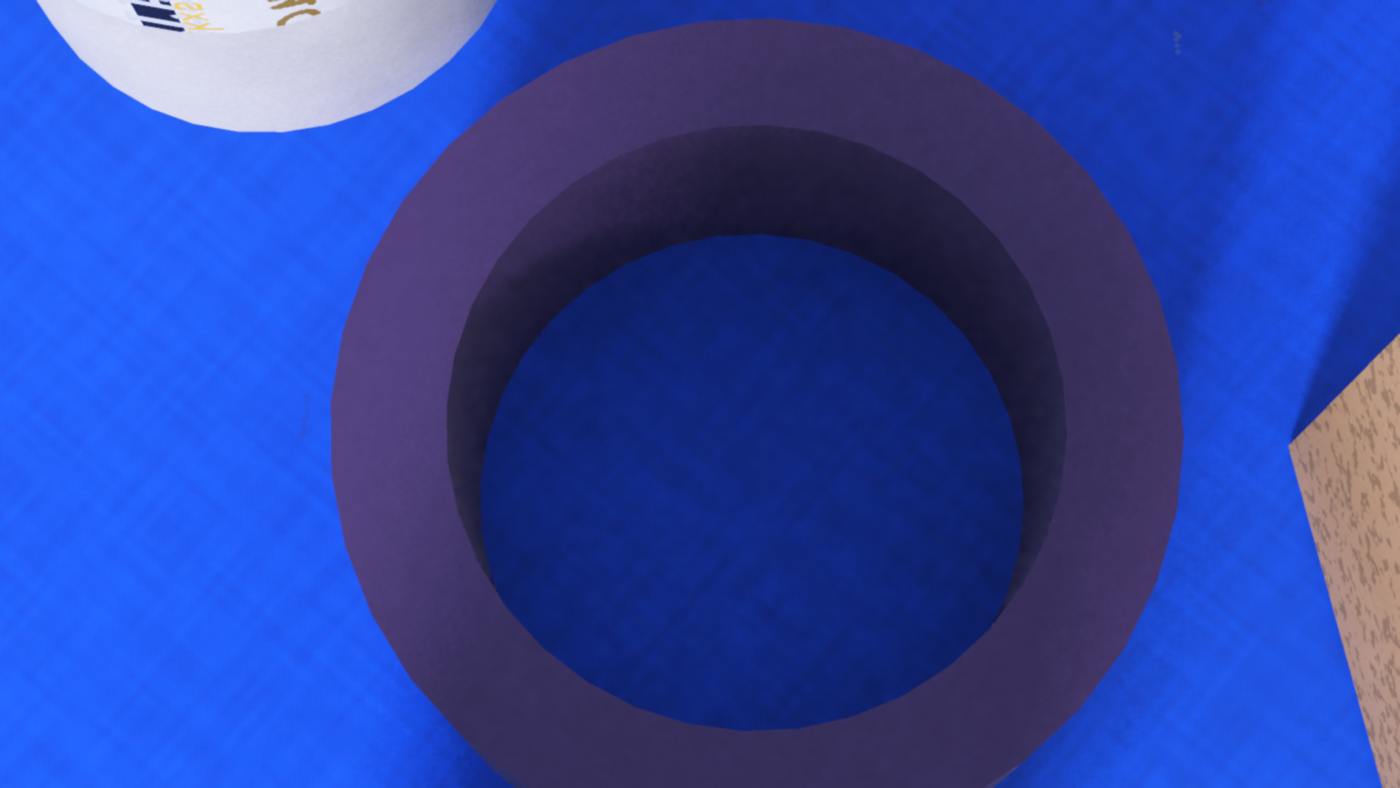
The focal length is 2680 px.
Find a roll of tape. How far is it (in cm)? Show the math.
Position in the image: (781, 168)
Edges: (331, 403), (1180, 403)
Size in the image = 1180 - 331 = 849 px
Physical size ≈ 10.4 cm
Distance = focal length · physical size / size in the image = 2680 · 10.4 / 849 = 32.8 cm
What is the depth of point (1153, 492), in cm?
32.5
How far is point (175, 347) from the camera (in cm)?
38.0
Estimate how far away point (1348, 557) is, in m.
0.356
